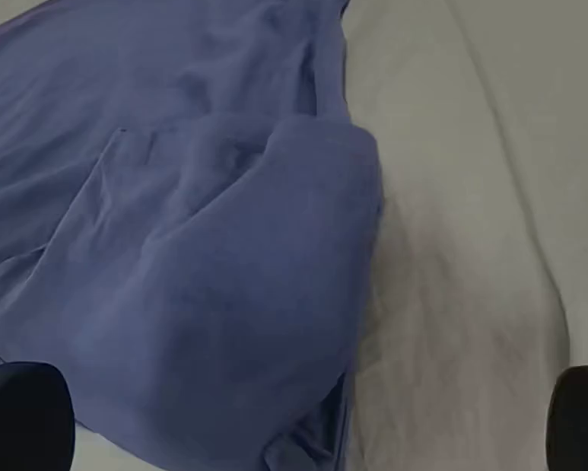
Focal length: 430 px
- depth from camera for point (527, 33)
A rough figure will do.
- 258 mm.
- depth from camera for point (341, 68)
A rough figure will do.
- 270 mm.
- depth from camera for point (51, 135)
A rough figure will do.
- 299 mm.
- depth from camera for point (410, 173)
A rough figure will do.
- 223 mm.
- depth from camera for point (341, 453)
A rough figure will do.
- 157 mm.
- depth from camera for point (304, 49)
A rough figure will do.
- 281 mm.
- Looking at this photo, what's the depth of point (498, 18)? A rough figure will do.
- 272 mm.
